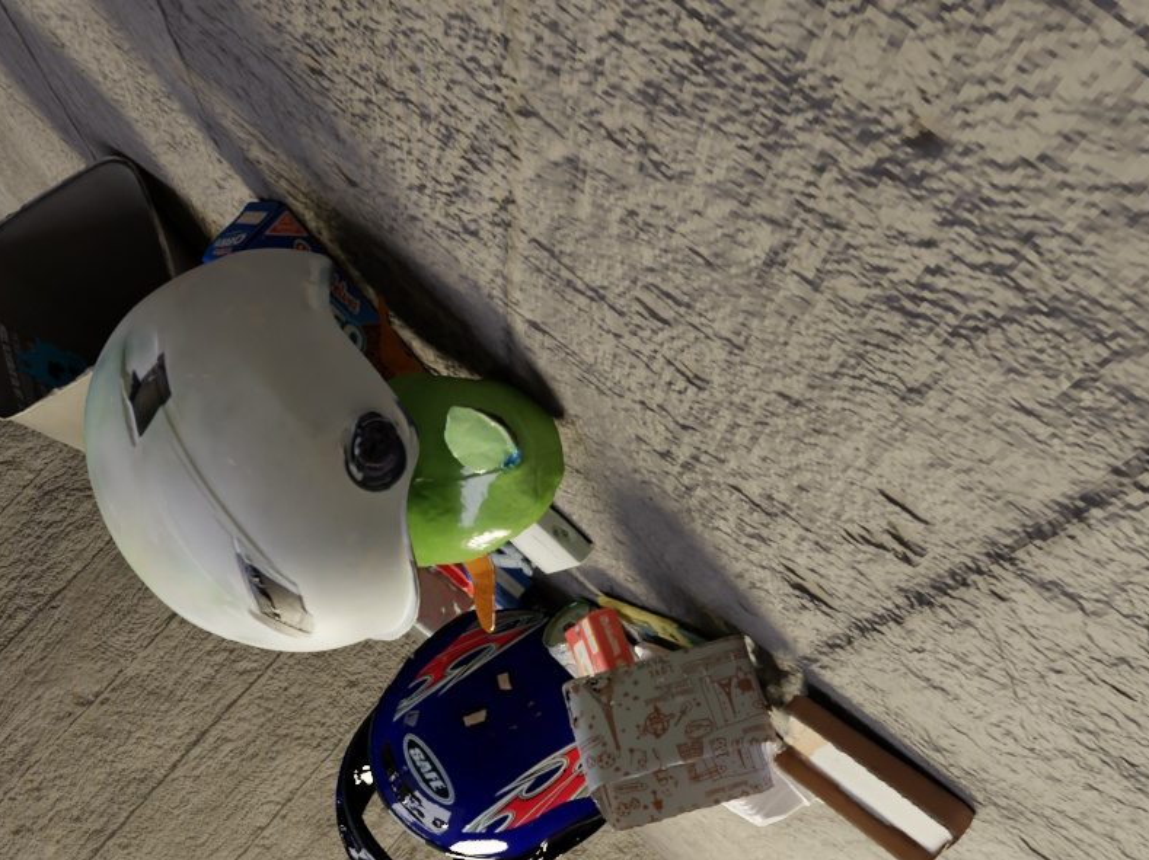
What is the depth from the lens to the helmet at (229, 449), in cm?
80.9
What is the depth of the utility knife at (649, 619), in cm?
102.3
